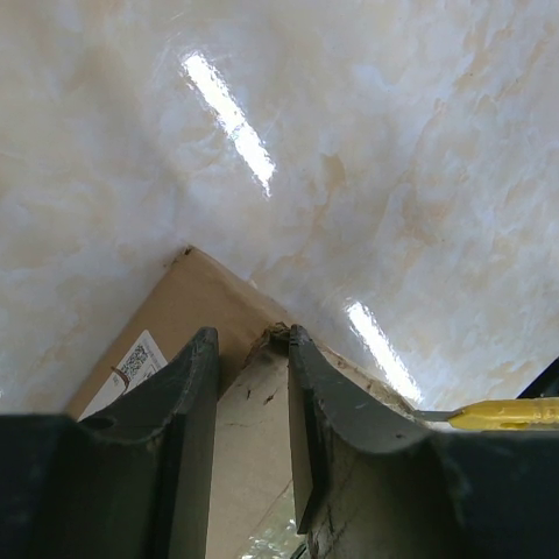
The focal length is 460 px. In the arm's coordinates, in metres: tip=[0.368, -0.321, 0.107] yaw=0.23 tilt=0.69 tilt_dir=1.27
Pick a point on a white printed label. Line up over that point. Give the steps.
White printed label: pixel (144, 360)
Spot straight below the gripper: (251, 338)
Offset right in the picture ≈ -0.028 m
Offset up in the picture ≈ -0.027 m
Picture right, in the arm's axes = (cos(yaw), sin(yaw)) = (cos(0.23), sin(0.23)) = (0.974, 0.228)
Picture up, in the arm's axes = (-sin(yaw), cos(yaw)) = (-0.228, 0.974)
Move = offset right × picture right + offset up × picture up = -0.028 × (0.974, 0.228) + (-0.027) × (-0.228, 0.974) = (-0.021, -0.033) m
Target = tip + move = (0.368, -0.321) + (-0.021, -0.033) = (0.347, -0.354) m
Distance to move = √((-0.021)² + (-0.033)²) = 0.039 m
Already lined up (within 0.02 m)? 0.039 ≥ 0.02, so no
